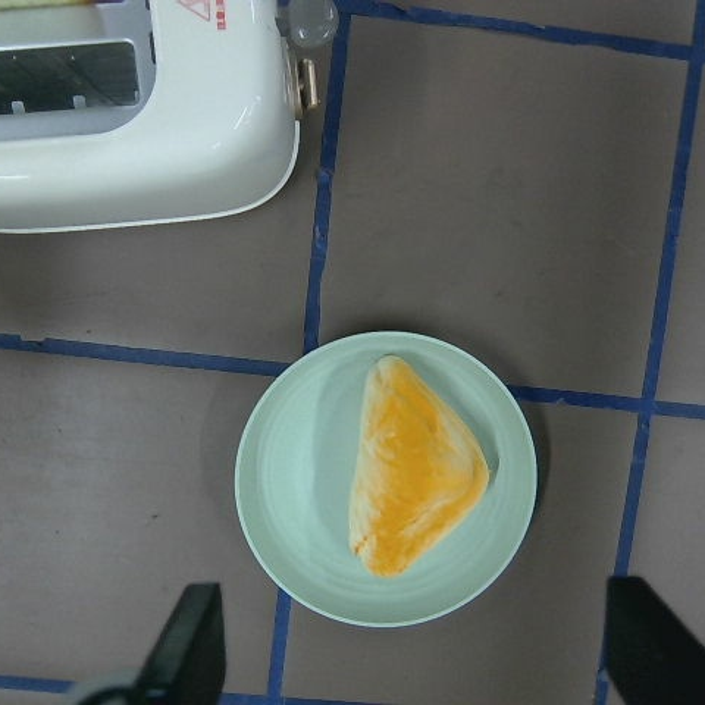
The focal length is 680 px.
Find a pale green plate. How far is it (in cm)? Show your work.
Location: (295, 458)
Opposite edges: (235, 478), (535, 478)
Size in the image = 535 - 235 = 300 px
True size: about 20.0 cm
Distance from the camera = focal length * true size / size in the image = 680 * 20.0 / 300 = 45.3 cm
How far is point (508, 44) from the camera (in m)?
0.45
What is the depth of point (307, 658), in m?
0.48
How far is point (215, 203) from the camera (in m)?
0.39
